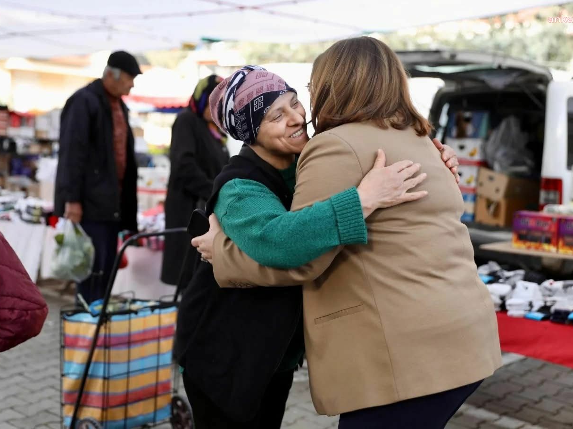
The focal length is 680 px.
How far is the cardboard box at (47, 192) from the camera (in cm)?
965.6
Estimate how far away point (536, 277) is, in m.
4.00
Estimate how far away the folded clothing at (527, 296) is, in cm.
361.9
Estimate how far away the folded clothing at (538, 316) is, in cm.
342.4
